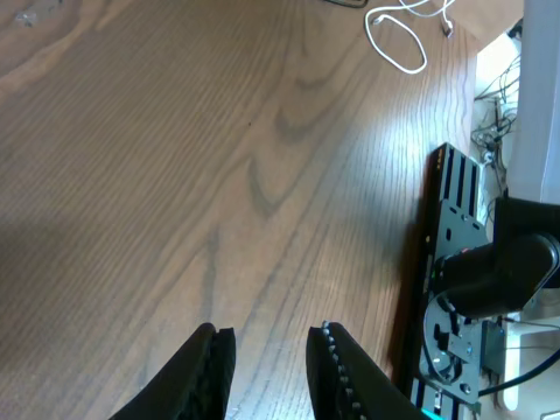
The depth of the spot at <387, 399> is 6.0 centimeters.
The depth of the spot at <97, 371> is 23.9 centimeters.
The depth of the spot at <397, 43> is 57.1 centimeters.
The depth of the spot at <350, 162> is 42.4 centimeters.
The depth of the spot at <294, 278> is 33.3 centimeters.
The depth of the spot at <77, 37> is 32.7 centimeters.
